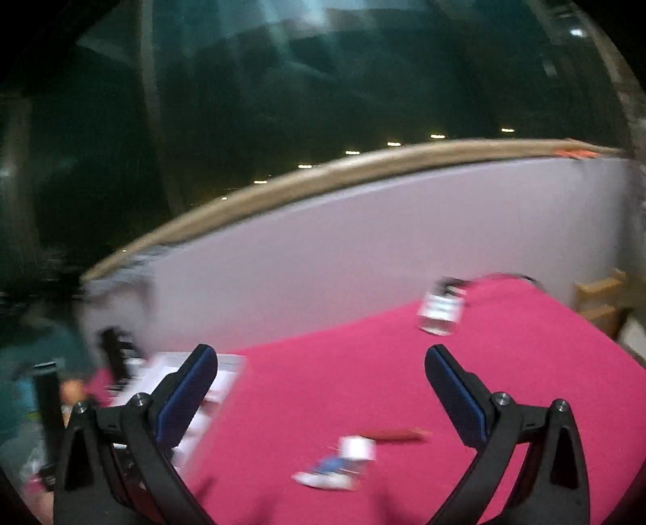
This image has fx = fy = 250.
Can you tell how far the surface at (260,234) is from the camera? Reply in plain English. Looking through the camera, the surface at (260,234) is about 441 mm away.
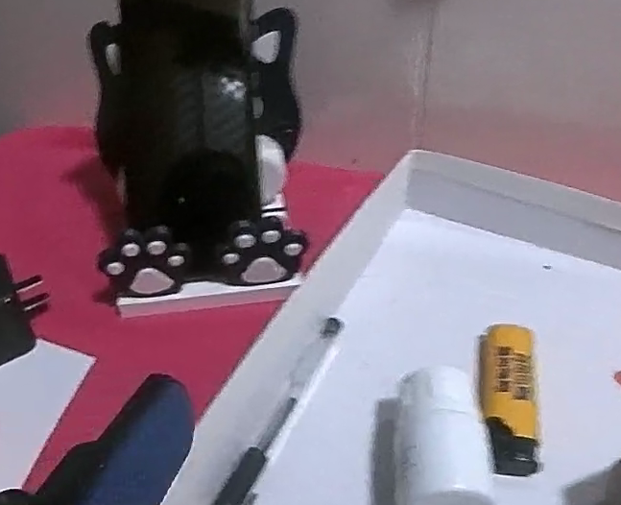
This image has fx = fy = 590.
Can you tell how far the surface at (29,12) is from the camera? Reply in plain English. Looking through the camera, the surface at (29,12) is about 393 mm away.
